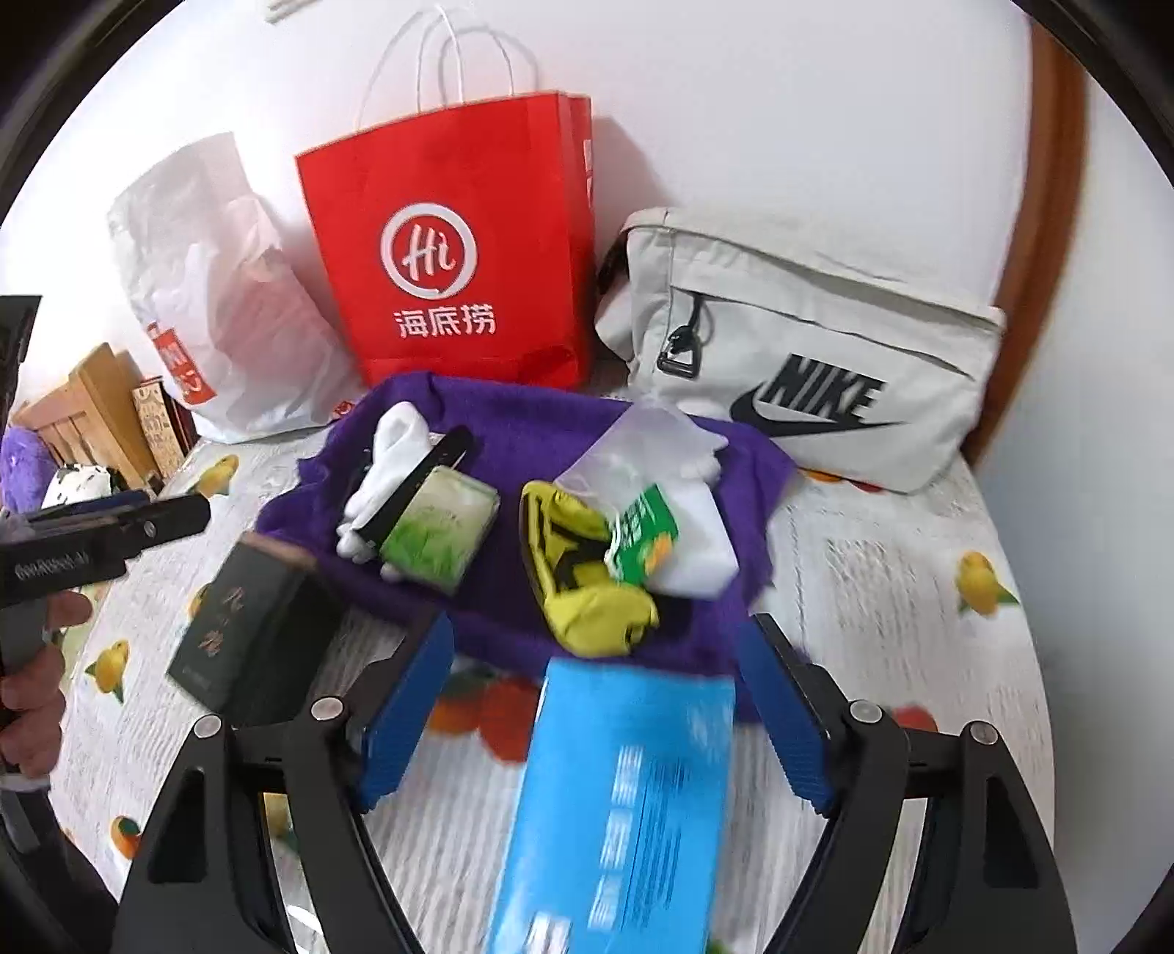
The image puts the blue tissue pack at a depth of 15.0 cm.
To fit around the green packet @ (646,531), the fingers should spread 4.6 cm.
